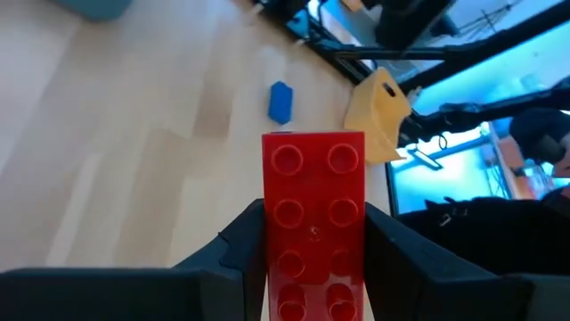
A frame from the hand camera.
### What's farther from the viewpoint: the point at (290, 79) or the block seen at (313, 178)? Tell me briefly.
Looks like the point at (290, 79).

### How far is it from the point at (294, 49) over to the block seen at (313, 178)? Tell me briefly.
Looks like 54.6 centimeters.

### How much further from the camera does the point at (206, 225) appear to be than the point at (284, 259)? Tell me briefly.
23.6 centimeters more distance.

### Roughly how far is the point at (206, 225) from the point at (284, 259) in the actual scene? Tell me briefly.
25.6 centimeters

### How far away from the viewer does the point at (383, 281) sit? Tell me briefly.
Close to 7.7 centimeters.

